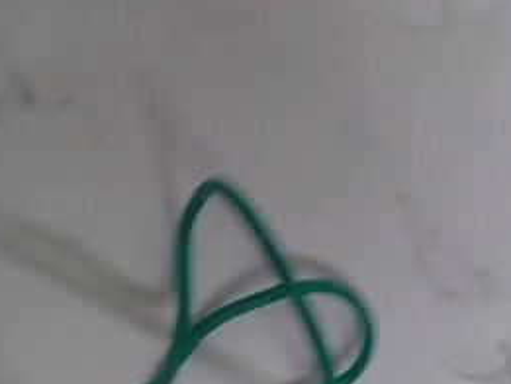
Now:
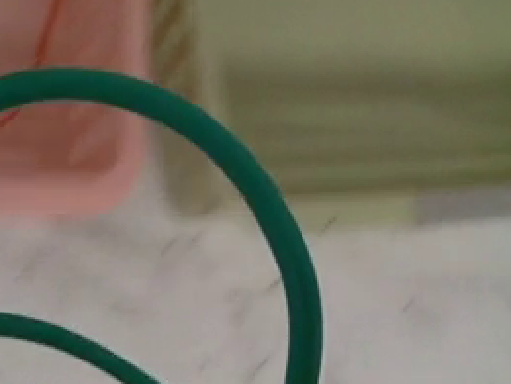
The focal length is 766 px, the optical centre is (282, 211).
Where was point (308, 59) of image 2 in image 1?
out of view
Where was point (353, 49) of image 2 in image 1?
out of view
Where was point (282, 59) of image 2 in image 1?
out of view
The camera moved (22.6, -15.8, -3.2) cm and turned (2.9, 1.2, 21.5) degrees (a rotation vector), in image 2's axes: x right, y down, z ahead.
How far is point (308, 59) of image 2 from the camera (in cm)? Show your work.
Match in image 1: out of view, so can't triangulate
Depth ≈ 32.7 cm
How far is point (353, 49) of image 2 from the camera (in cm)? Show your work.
Match in image 1: out of view, so can't triangulate
Depth ≈ 33.6 cm
